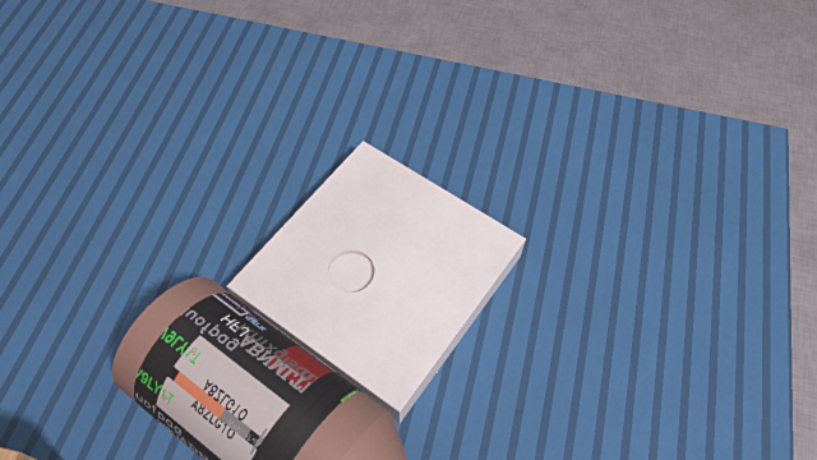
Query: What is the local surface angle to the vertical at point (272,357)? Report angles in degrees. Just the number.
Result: 60
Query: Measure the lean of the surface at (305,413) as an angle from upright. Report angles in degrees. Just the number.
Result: 80
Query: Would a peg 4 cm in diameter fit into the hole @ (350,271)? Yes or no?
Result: No
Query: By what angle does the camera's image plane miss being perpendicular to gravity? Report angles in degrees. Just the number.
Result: 30
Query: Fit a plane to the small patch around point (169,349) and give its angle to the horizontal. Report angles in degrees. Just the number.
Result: 15
